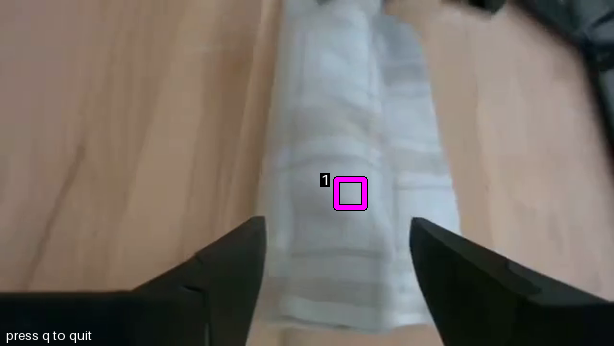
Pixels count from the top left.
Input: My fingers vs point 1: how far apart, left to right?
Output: right: 1.1 centimetres
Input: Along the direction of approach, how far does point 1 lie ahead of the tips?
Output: 4.4 centimetres
